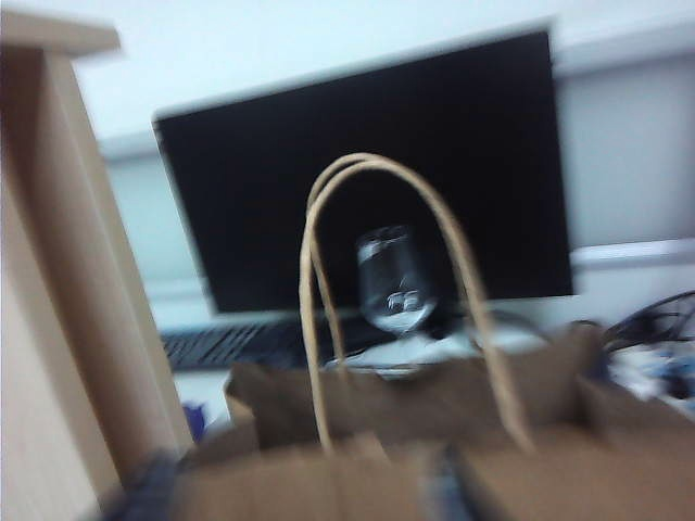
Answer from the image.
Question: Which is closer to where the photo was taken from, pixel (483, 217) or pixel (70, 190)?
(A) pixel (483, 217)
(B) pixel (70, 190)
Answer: B

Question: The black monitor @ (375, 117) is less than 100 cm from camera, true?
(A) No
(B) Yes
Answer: B

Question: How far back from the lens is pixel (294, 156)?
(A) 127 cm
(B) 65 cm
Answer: B

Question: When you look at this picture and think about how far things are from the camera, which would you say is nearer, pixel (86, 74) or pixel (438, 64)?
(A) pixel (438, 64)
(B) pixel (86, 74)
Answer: A

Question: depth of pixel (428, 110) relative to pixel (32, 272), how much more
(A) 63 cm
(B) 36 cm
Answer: B

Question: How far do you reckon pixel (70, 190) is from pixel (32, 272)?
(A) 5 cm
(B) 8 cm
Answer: A

